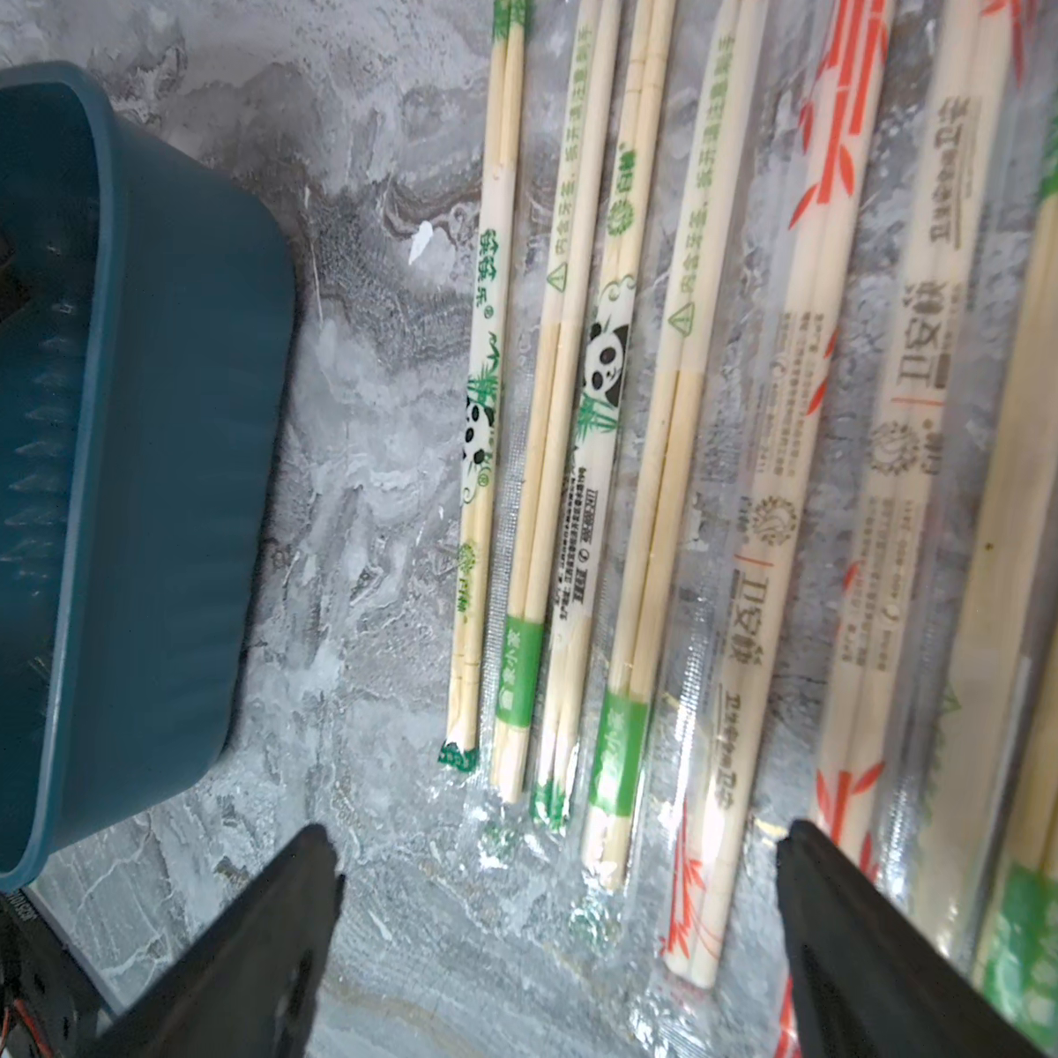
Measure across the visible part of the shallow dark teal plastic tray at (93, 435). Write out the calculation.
Physical size ≈ 19.8 cm
Opposite edges: (63, 845), (123, 122)
Size in the image = √((123 − 63)² + (845 − 122)²) = 725 px
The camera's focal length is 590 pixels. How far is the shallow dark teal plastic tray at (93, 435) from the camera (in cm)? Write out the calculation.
Distance from the camera = focal length × physical size ÷ size in the image = 590 × 19.8 ÷ 725 = 16.1 cm
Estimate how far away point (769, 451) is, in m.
0.12
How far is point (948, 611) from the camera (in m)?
0.11
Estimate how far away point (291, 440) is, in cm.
21.9
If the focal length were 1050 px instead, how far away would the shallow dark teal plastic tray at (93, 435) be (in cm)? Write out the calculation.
Distance from the camera = focal length × physical size ÷ size in the image = 1050 × 19.8 ÷ 725 = 28.7 cm
